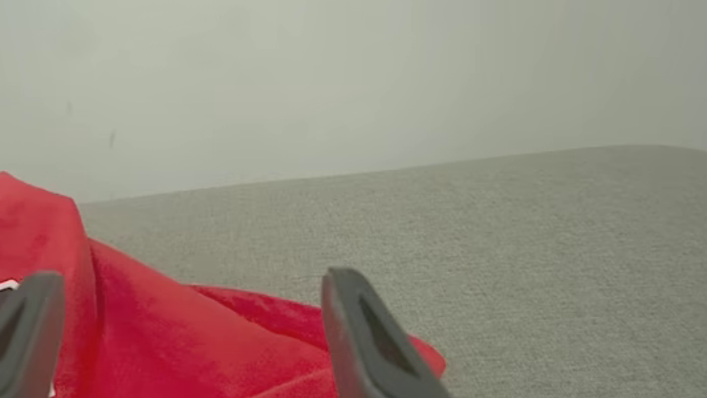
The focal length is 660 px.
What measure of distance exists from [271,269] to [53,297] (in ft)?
0.788

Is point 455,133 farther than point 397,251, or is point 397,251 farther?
point 455,133

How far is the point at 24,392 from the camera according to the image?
7.9 centimetres

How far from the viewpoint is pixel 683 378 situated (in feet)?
0.874

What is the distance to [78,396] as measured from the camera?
0.213 m

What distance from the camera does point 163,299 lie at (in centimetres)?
24.7

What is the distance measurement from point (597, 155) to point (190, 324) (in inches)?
14.01

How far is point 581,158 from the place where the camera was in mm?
492

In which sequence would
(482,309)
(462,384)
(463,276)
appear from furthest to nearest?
(463,276) > (482,309) > (462,384)

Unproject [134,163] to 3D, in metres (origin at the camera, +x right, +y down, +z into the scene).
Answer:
(-0.207, -0.036, 0.597)

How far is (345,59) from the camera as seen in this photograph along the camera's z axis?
0.595m

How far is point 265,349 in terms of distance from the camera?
0.784ft

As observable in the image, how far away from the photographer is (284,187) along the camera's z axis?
44.6 cm

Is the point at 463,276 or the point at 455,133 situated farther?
the point at 455,133

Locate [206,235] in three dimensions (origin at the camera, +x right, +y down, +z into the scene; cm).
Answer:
(-8.7, 2.1, 37.9)

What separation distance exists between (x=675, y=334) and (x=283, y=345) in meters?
0.165

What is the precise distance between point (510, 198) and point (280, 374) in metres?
0.228

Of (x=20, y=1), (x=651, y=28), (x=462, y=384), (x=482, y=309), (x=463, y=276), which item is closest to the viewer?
(x=462, y=384)

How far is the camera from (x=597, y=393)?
10.13 inches

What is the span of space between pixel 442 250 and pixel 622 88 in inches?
14.36

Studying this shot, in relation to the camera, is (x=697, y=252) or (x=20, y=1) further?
(x=20, y=1)

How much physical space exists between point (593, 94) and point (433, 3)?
170 millimetres

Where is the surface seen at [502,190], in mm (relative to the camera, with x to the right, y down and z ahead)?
(90, -4, 428)
